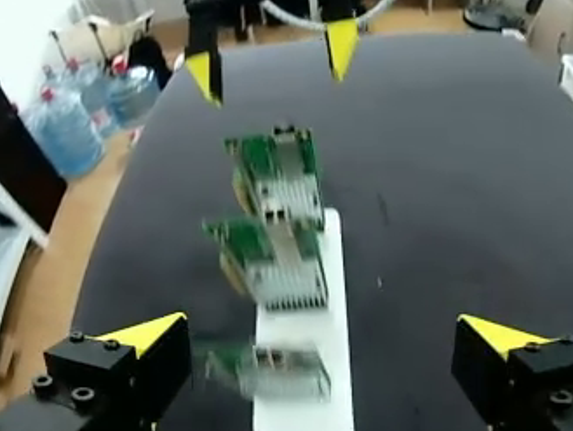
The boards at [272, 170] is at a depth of 10.8 in.
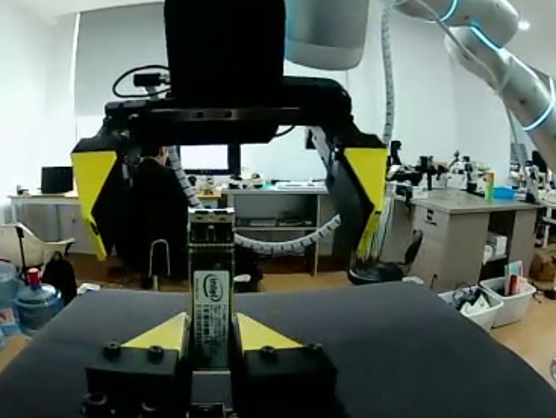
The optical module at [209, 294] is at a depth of 3.8 in.
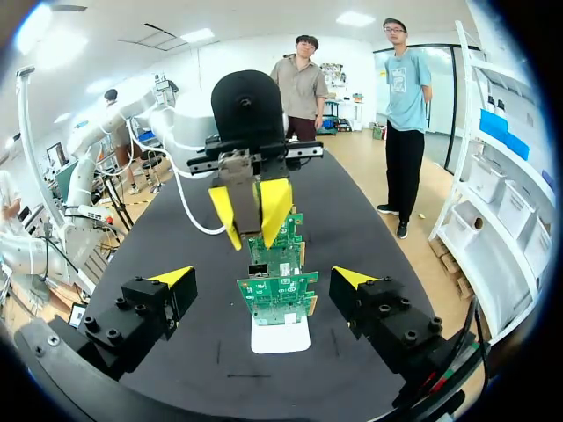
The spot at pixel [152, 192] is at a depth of 92.4 in.
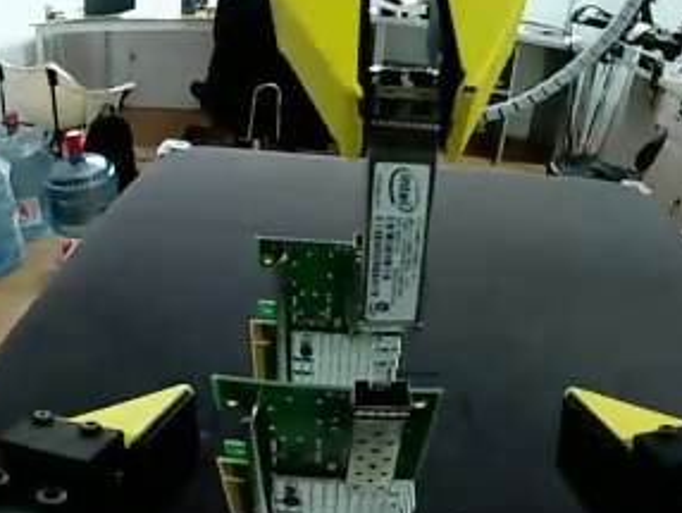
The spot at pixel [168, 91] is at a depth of 117.8 in.
